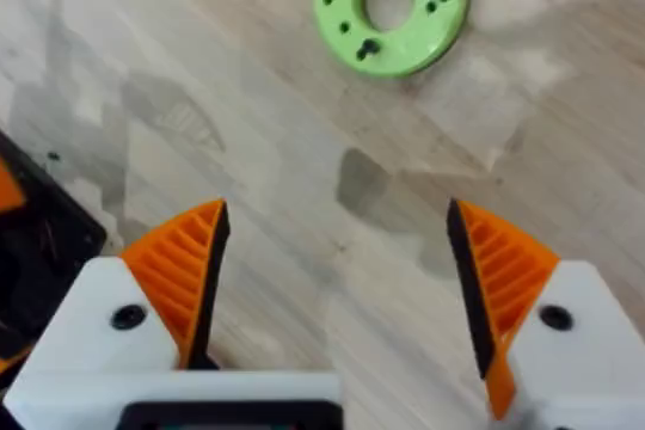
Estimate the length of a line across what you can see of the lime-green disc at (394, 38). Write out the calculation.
Physical span ~ 8.2 cm
Edges: (324, 38), (455, 38)
Apparent span = 455 - 324 = 131 px
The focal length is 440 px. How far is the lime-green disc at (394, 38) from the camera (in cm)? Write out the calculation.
Depth = focal length * physical span / apparent span = 440 * 8.2 / 131 = 27.5 cm
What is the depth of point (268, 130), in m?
0.333
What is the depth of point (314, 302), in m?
0.358
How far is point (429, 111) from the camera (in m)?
0.288
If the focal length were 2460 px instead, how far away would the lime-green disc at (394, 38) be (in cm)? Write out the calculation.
Depth = focal length * physical span / apparent span = 2460 * 8.2 / 131 = 154.0 cm
